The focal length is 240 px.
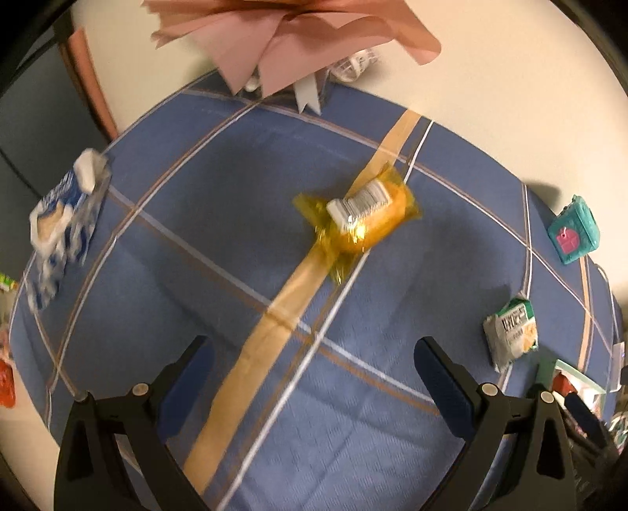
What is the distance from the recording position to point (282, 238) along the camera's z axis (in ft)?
0.680

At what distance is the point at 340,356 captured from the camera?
0.572 ft

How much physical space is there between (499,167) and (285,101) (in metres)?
0.356

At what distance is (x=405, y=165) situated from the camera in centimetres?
25.1

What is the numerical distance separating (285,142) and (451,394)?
0.924 feet

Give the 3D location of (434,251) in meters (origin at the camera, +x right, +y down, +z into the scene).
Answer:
(0.117, -0.018, 0.211)

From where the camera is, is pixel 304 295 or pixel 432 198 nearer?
pixel 304 295

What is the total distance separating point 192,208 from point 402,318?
0.724 feet

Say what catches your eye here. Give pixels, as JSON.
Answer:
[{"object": "blue packet", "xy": [59, 220]}]

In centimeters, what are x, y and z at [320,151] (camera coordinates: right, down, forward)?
(0.8, -13.5, 25.2)

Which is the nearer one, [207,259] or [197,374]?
[197,374]

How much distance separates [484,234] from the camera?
22.4 cm

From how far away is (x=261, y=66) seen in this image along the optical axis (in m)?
0.182

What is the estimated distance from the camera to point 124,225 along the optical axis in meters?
0.205

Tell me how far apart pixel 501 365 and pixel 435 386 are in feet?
0.511

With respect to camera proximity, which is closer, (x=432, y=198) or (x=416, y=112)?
(x=432, y=198)

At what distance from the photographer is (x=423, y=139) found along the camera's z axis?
0.909 feet

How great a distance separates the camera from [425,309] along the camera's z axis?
191mm
